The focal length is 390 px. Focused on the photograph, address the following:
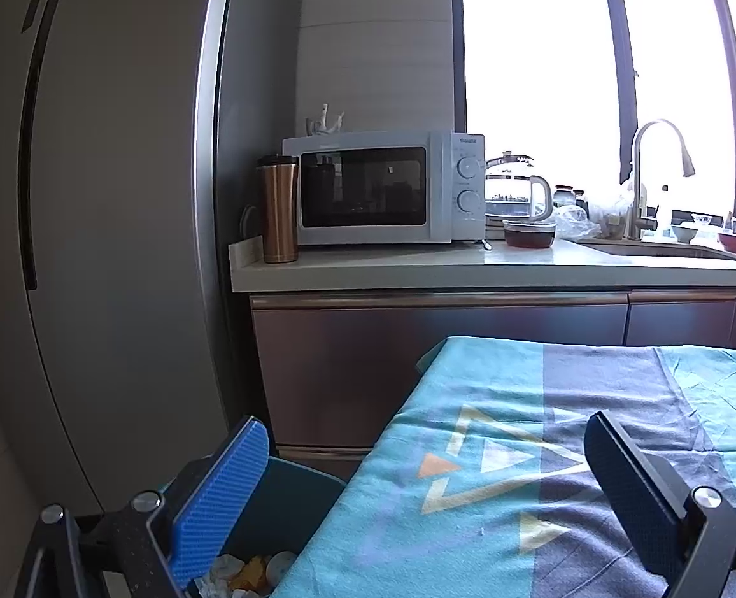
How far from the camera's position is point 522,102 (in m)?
1.188

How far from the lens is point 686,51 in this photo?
3.344 feet

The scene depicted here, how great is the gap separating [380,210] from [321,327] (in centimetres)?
29.3

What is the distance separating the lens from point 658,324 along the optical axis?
0.639 m

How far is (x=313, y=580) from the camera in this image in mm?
181

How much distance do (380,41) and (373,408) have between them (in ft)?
3.543

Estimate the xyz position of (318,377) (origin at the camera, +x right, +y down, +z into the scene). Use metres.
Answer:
(-0.096, 0.147, 0.726)

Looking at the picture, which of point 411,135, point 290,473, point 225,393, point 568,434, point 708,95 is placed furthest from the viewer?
point 708,95

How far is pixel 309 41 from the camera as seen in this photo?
1069 mm

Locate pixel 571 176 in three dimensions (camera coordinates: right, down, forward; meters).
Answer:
(0.714, -0.449, 1.221)

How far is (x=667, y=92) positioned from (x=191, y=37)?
66.15 inches

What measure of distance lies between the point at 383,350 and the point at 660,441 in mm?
498

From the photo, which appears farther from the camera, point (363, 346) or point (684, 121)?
point (684, 121)

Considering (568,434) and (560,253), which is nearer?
(568,434)

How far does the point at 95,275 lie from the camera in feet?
2.001

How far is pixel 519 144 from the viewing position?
1.230 meters

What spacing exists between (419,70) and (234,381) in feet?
3.374

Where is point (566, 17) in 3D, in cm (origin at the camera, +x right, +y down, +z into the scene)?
(70.7, -109.4, 106.9)

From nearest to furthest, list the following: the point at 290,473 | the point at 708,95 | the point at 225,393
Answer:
the point at 290,473
the point at 225,393
the point at 708,95

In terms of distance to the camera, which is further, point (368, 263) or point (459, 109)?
point (459, 109)

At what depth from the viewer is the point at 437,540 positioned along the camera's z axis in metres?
0.206

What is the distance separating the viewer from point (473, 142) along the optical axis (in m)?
0.789

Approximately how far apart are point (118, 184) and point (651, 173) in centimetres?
153.5
